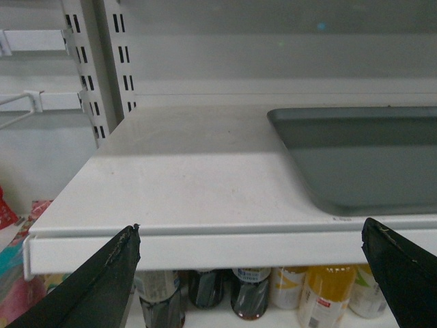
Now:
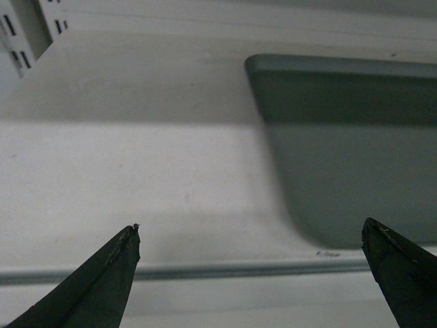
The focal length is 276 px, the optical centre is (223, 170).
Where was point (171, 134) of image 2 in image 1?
[217, 159]
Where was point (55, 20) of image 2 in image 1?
[128, 102]
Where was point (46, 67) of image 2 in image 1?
[125, 128]
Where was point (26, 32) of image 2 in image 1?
[106, 112]
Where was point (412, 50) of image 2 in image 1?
[405, 102]
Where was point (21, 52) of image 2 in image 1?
[100, 126]
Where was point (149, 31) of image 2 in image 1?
[193, 104]
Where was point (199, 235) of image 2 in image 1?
[244, 210]
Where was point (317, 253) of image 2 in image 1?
[334, 219]
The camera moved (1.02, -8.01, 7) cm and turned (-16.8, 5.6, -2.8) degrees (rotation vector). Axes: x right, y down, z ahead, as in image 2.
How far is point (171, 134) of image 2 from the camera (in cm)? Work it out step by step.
Match in image 1: (217, 159)
Lens distortion: small
Corrected for the turn = (217, 159) rotated by (16.8, -5.6, 2.8) degrees = (191, 73)
Disparity in y = 73 - 134 = -61 px
Pixels from centre = 73 - 170 = -97 px
Depth = (focal length × move down - pixels from centre × move ahead) / disparity = (276 × (-8.01) - (-97) × 7) / (-61) = (-2210.76 - (-679)) / (-61) = -1531.76 / (-61) = 25.1 cm
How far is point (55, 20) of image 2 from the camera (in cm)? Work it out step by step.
Match in image 1: (128, 102)
Lens distortion: small
Corrected for the turn = (128, 102) rotated by (16.8, -5.6, 2.8) degrees = (87, -5)
Disparity in x = 87 - 55 = 32 px
Pixels from centre = 87 - 223 = -136 px
Depth = (focal length × move right - pixels from centre × move ahead) / disparity = (276 × 1.02 - (-136) × 7) / 32 = (281.52 - (-952)) / 32 = 1233.52 / 32 = 38.5 cm
